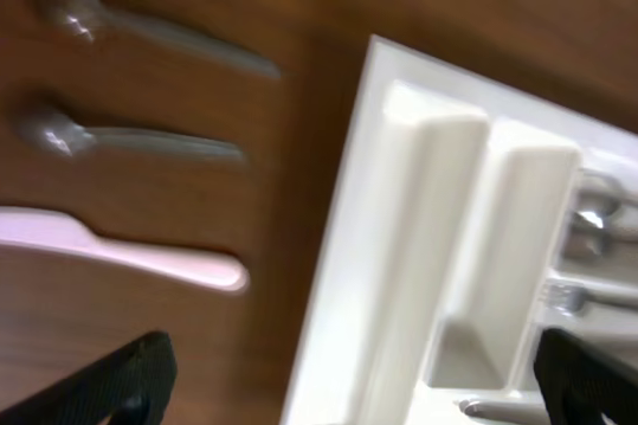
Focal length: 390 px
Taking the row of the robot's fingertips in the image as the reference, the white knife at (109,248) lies above it.
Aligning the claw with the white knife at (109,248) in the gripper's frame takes 6.2 in to the left and 2.1 in down.
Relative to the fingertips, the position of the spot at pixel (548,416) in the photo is lower.
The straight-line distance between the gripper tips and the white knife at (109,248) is 8.4 in.
